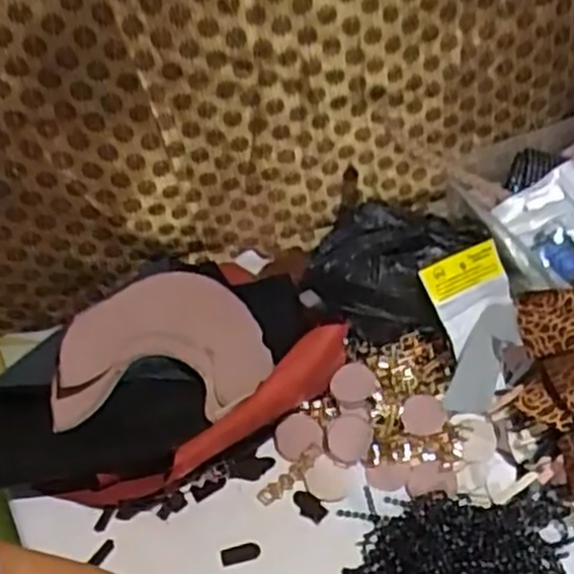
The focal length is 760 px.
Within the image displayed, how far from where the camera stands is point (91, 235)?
677 millimetres

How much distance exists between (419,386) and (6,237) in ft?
1.198

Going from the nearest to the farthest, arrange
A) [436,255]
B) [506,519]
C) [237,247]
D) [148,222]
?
[506,519] < [436,255] < [148,222] < [237,247]

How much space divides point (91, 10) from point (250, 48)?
0.397 ft

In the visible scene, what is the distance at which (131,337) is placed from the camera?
61.8 centimetres

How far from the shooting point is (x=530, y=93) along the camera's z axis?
0.752 metres

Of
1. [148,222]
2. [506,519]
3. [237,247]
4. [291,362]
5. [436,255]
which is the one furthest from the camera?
[237,247]

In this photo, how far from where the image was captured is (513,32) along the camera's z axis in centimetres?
70.4

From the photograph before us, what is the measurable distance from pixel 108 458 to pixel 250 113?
0.307 m

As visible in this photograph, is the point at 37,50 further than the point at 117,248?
No

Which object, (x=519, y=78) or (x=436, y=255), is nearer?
(x=436, y=255)

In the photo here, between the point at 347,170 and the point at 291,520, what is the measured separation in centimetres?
35.0

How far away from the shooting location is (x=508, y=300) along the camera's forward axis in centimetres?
62.4

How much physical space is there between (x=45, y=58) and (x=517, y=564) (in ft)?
1.592

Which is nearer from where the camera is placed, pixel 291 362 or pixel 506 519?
pixel 506 519

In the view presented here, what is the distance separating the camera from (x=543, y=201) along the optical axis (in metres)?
0.672

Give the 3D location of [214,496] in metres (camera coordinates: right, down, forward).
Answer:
(-0.055, 0.157, 0.545)

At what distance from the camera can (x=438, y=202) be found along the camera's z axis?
81.1cm

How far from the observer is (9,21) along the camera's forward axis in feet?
1.827

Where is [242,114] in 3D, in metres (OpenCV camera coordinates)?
(-0.037, -0.135, 0.663)

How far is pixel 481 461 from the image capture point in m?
0.547

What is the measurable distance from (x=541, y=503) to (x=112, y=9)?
1.518 ft

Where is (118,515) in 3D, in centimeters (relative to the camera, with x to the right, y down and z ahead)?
(-12.4, 16.9, 53.4)
